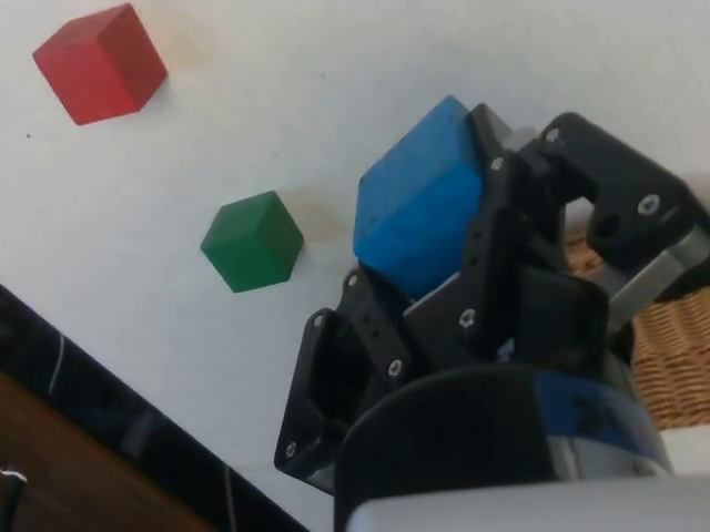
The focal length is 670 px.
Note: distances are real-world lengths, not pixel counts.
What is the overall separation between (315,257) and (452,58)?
0.197 metres

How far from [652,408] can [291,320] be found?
0.989 feet

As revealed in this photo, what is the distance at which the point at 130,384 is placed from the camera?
2.324 ft

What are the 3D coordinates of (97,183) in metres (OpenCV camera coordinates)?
(-0.202, -0.073, 0.526)

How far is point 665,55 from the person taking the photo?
383 millimetres

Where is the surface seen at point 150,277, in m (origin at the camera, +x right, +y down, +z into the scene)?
(-0.180, 0.000, 0.589)

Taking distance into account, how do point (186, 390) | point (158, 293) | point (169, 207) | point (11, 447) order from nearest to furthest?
point (169, 207)
point (158, 293)
point (186, 390)
point (11, 447)

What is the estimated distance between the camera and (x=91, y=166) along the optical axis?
51.6 cm

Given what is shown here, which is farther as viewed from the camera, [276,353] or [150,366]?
[150,366]

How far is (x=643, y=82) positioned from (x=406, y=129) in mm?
143

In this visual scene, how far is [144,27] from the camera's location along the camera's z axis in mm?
429

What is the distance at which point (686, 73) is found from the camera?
1.272 feet

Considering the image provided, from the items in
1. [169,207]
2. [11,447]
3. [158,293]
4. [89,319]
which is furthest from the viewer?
[11,447]

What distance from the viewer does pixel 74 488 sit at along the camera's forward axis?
954mm

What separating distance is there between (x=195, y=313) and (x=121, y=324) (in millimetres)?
84

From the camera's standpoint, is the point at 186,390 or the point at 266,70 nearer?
the point at 266,70

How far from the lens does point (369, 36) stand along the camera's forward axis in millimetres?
405

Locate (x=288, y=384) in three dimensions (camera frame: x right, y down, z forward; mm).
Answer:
(-67, 104, 660)

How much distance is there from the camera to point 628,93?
1.317ft

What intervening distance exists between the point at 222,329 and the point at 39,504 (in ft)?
1.869

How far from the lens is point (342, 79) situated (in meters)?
0.427

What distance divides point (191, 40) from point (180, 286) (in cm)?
23.1
